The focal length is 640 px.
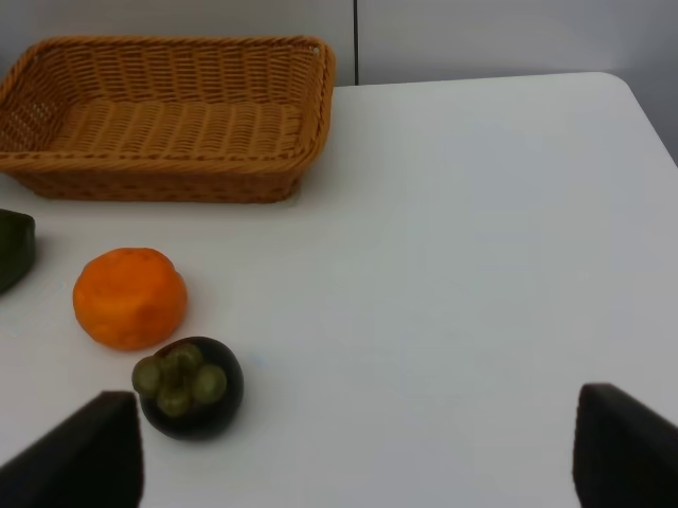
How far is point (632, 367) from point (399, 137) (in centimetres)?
29.7

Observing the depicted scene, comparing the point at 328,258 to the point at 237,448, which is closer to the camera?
the point at 237,448

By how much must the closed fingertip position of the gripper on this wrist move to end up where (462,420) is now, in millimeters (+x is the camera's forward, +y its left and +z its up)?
(285, -75, -72)

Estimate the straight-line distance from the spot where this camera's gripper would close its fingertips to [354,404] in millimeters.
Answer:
303

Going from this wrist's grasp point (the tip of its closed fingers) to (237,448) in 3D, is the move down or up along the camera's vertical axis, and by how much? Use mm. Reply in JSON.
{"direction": "down", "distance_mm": 88}

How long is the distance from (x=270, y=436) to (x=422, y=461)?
9.5cm

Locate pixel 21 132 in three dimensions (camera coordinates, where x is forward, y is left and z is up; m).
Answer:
(0.587, 0.287, 0.114)

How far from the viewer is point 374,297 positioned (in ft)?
1.565

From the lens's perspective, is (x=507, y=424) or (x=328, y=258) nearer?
(x=507, y=424)

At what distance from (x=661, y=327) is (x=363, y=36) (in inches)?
16.17

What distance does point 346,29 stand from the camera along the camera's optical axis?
667 mm

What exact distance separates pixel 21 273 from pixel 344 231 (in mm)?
253

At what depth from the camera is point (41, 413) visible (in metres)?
0.424

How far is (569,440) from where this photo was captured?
39.2 cm

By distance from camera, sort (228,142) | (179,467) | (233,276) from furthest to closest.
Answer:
(228,142) → (233,276) → (179,467)

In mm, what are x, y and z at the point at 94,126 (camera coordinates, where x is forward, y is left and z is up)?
(646, 243, 132)

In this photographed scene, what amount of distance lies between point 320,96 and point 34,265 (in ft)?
0.895

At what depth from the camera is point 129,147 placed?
620mm

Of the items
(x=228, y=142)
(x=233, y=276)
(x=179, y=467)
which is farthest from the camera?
(x=228, y=142)

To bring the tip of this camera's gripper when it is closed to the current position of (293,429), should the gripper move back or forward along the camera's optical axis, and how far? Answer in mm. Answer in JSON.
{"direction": "forward", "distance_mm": 287}

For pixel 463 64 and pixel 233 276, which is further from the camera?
pixel 463 64

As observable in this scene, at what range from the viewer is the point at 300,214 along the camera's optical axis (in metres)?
0.544

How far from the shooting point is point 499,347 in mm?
441

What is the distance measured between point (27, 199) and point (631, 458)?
1.889 feet

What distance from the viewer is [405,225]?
1.728ft

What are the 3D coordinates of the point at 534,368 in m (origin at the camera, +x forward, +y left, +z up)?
(0.427, -0.132, -0.074)

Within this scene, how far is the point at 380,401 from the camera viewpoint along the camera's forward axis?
0.417 m
